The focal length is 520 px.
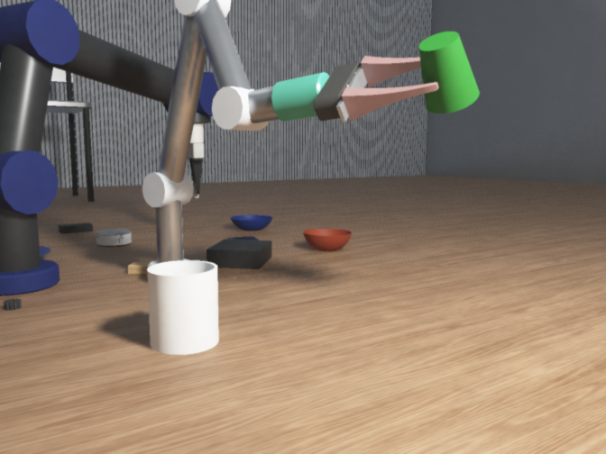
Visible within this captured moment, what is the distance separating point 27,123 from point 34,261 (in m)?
0.24

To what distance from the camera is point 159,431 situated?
0.45 m

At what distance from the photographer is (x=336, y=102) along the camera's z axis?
26.17 inches

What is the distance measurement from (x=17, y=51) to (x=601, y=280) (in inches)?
44.57

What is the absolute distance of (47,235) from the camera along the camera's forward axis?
147.5cm

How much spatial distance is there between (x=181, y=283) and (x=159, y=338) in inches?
3.03

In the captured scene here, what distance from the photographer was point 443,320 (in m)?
0.76

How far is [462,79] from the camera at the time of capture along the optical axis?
623 mm

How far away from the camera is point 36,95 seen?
893mm

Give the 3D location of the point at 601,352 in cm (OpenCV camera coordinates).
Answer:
(36.2, 15.3, 64.9)

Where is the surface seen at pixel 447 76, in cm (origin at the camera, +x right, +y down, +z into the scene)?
(16.9, -17.7, 61.8)

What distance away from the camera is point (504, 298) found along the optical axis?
0.88 meters

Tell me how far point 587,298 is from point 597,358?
283mm

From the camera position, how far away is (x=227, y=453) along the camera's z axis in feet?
1.39

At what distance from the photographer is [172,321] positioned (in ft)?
2.03

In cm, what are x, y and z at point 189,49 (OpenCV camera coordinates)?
(-18.6, -29.1, 85.3)
